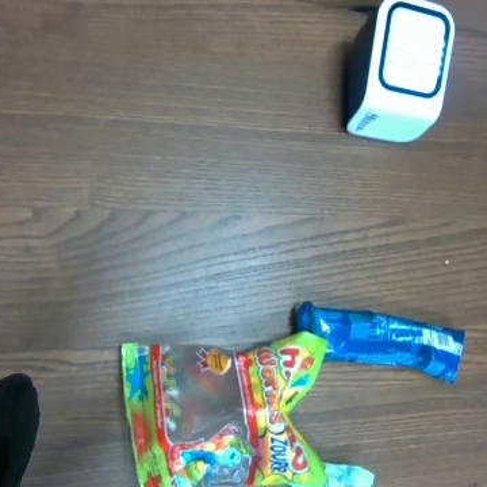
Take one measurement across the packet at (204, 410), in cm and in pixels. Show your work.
Real size ≈ 14.2 cm
Edge pixels: (128, 411), (291, 409)
Size in the image = √((291 − 128)² + (411 − 409)²) = 163 px
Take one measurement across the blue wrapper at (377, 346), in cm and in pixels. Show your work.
Real size ≈ 4.8 cm
Edge pixels: (374, 364), (383, 315)
Size in the image = √((383 − 374)² + (364 − 315)²) = 50 px
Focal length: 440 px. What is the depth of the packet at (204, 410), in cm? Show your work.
Depth = focal length × real size ÷ size in the image = 440 × 14.2 ÷ 163 = 38.3 cm
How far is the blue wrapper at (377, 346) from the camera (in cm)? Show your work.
Depth = focal length × real size ÷ size in the image = 440 × 4.8 ÷ 50 = 42.2 cm
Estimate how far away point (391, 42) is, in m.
0.431
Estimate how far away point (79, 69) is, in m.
0.420
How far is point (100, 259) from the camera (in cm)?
39.5
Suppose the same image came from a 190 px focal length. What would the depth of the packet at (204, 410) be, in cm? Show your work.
Depth = focal length × real size ÷ size in the image = 190 × 14.2 ÷ 163 = 16.6 cm
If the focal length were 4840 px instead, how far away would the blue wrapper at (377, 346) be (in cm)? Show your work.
Depth = focal length × real size ÷ size in the image = 4840 × 4.8 ÷ 50 = 464.6 cm
